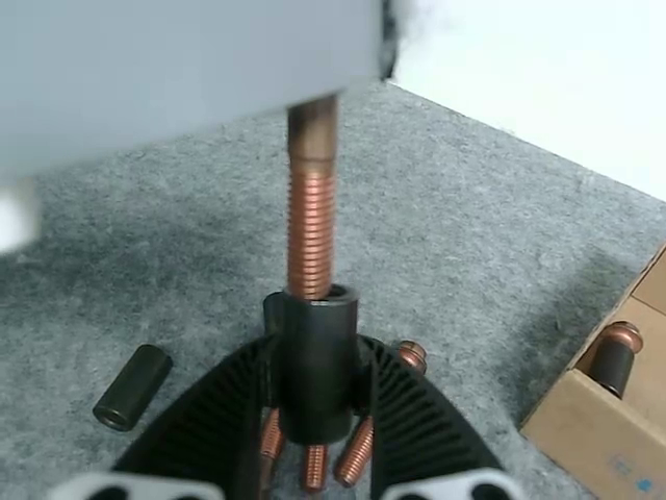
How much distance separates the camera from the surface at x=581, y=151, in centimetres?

42.4 centimetres

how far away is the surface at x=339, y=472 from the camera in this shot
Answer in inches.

7.5 inches

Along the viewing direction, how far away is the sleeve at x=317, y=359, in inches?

4.4 inches

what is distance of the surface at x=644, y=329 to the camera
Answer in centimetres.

27.7 centimetres

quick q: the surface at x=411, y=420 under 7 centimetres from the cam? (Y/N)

N

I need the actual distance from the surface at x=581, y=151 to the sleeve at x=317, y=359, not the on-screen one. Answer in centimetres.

39.8 centimetres

